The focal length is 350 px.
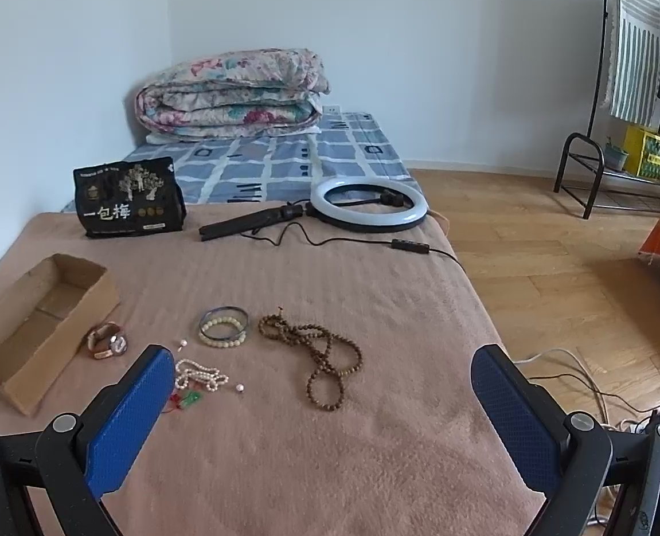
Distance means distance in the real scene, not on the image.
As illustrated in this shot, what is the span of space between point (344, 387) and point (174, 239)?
44.2 cm

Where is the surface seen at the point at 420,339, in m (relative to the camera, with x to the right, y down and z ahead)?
(0.117, 0.094, 0.442)

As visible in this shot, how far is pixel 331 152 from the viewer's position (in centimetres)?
109.9

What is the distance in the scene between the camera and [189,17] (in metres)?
1.278

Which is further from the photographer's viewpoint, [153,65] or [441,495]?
[153,65]

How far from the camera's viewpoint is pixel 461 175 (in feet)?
5.814

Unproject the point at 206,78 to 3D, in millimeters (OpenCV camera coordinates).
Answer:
(-437, -663, 1059)

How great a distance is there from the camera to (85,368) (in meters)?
0.374

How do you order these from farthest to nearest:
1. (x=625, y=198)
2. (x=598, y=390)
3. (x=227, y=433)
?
(x=625, y=198) → (x=598, y=390) → (x=227, y=433)

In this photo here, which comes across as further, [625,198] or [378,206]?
[625,198]

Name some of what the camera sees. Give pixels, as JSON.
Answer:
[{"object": "long brown bead string", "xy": [325, 357]}]

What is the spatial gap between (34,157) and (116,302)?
57.6cm

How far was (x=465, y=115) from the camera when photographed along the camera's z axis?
1645 millimetres

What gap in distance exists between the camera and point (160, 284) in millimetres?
524

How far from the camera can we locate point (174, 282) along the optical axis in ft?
1.740

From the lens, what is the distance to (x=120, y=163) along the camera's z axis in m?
0.577

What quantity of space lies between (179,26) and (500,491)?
6.378ft

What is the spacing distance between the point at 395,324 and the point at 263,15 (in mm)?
1558
